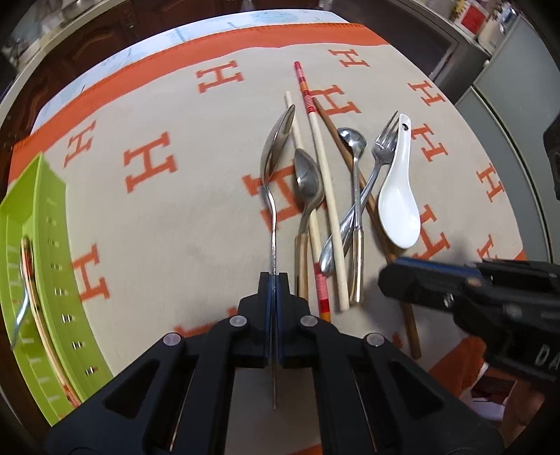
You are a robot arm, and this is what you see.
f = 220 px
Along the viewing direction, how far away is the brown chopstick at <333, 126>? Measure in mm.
~166 millimetres
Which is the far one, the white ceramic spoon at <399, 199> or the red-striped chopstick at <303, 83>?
The red-striped chopstick
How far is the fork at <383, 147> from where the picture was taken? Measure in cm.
~16.2 centimetres
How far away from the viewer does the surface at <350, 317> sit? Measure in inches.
~4.9 inches
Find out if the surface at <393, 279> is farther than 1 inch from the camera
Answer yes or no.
Yes
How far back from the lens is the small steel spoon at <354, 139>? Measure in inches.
~6.2 inches
